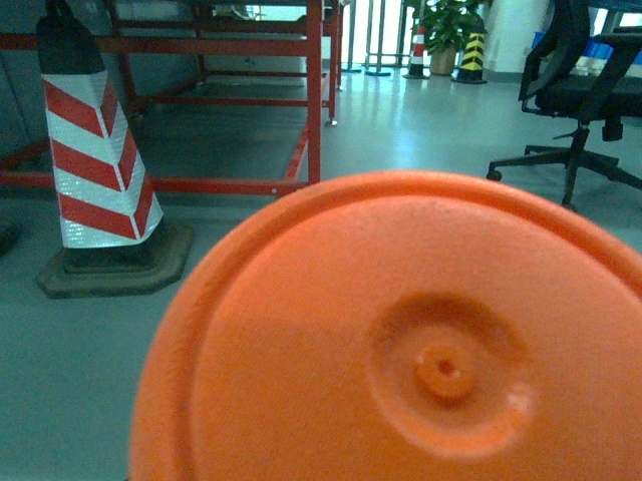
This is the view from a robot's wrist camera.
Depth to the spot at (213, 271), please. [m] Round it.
~0.08 meters
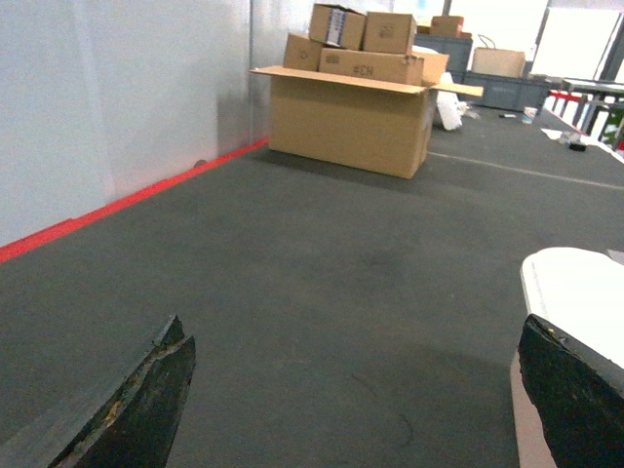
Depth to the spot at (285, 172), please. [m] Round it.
~1.07 meters
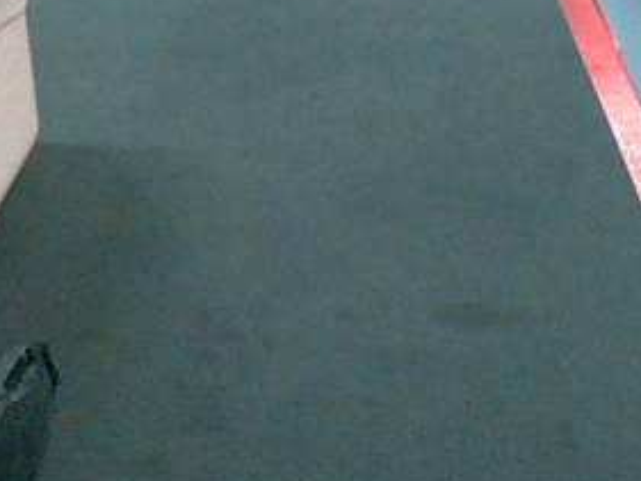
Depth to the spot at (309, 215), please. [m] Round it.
~0.50 meters
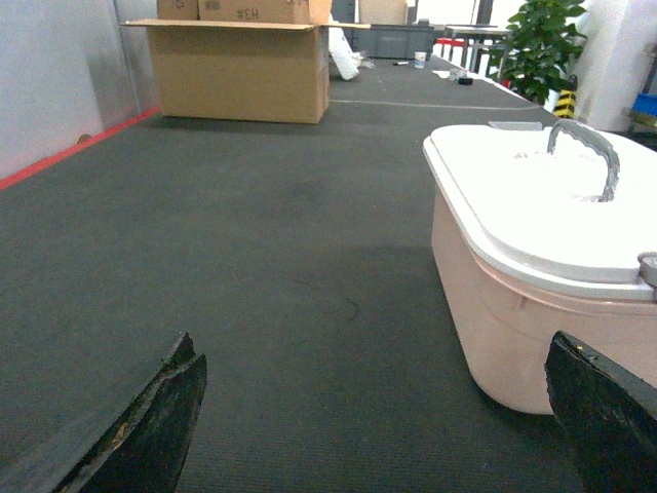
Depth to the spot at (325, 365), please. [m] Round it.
~0.38 meters
